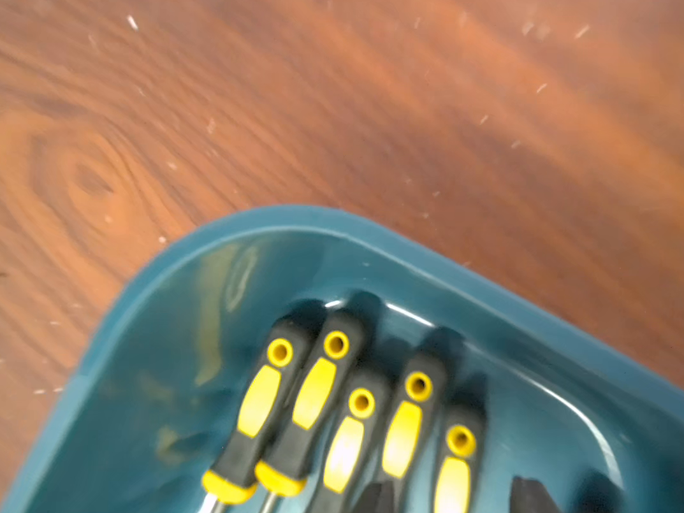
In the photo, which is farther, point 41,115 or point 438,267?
point 41,115

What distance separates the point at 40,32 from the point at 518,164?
22.1cm

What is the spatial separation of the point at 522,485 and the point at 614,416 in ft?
0.228

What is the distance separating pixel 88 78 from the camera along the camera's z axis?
0.216 metres

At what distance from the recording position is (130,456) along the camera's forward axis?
14.4cm

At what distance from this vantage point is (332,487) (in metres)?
0.147

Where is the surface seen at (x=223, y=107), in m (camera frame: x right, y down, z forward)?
(-0.048, -0.059, 0.197)

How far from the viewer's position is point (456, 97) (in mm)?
172

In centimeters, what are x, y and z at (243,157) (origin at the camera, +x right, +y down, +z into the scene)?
(-3.9, -3.8, 19.1)

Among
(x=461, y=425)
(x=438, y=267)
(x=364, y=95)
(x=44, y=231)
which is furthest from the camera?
(x=44, y=231)

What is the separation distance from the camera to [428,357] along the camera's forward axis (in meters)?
0.152

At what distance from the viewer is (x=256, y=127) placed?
19.2cm

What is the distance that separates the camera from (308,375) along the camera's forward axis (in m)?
0.154

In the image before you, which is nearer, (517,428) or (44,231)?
(517,428)

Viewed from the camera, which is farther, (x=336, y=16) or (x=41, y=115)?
(x=41, y=115)

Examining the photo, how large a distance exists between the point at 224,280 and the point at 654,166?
0.522 feet

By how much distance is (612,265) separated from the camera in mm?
147

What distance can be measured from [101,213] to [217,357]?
8.9 centimetres

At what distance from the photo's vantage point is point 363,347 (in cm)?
15.9

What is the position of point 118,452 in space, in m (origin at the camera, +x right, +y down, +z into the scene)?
(-0.063, 0.053, 0.139)

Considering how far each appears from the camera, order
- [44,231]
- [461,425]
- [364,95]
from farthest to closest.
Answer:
[44,231] > [364,95] > [461,425]

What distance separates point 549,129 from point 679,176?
53 millimetres

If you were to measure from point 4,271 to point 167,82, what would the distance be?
0.328 feet
